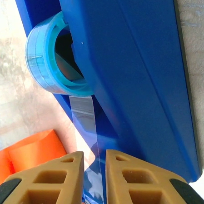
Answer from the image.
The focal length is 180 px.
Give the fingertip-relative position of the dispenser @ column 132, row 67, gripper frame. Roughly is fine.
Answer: The fingertips need to go 2 centimetres right, 5 centimetres up and 1 centimetre forward.
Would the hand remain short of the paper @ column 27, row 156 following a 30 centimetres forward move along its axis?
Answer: nope
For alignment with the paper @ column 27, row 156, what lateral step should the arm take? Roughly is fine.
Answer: 9 centimetres left.
